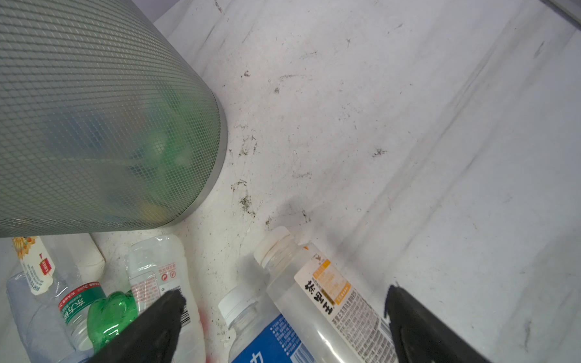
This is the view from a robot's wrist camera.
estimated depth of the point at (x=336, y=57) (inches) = 10.4
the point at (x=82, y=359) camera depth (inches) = 10.0
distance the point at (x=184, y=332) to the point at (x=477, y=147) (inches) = 12.6
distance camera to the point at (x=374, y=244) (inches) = 8.4
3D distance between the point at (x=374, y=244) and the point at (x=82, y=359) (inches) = 14.1
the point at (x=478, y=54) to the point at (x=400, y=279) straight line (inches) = 8.5
